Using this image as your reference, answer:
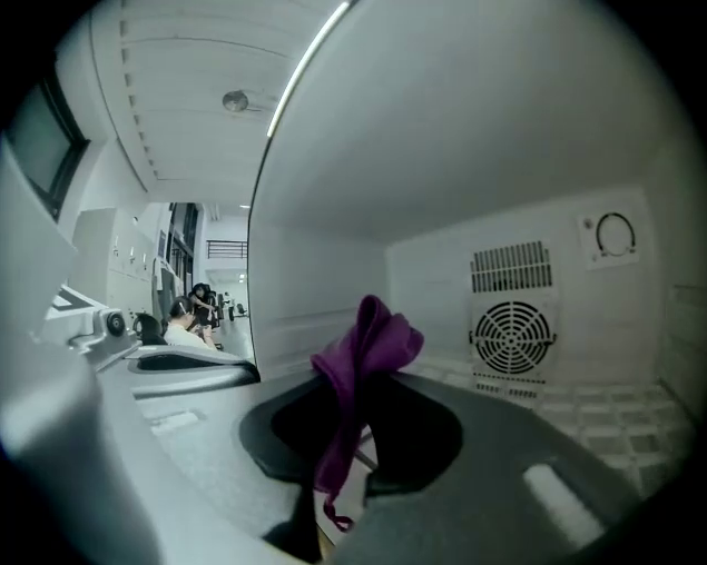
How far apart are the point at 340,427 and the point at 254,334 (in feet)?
0.398

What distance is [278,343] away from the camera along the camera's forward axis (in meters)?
0.167

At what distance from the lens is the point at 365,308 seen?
10.6 cm

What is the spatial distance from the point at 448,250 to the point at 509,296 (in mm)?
89

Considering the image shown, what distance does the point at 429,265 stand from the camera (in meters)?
0.216

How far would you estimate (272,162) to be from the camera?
8.2cm

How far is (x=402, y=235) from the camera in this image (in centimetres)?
22.4

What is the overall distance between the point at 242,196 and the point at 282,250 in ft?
8.954

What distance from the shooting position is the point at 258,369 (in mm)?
152

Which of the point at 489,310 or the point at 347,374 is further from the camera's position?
the point at 489,310

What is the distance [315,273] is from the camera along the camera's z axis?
199 millimetres

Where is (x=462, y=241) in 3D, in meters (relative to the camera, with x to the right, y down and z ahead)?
(0.131, -0.049, 0.178)

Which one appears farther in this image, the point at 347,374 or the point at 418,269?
the point at 418,269

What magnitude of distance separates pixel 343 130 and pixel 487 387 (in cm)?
26.9

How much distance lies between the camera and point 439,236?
200 millimetres

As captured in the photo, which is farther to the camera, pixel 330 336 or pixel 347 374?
pixel 330 336

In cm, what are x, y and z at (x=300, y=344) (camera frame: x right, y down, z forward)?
(-6.1, 7.0, 18.0)

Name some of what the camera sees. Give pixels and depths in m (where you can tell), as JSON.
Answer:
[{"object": "cloth", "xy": [359, 353], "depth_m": 0.097}, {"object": "dial", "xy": [615, 236]}]
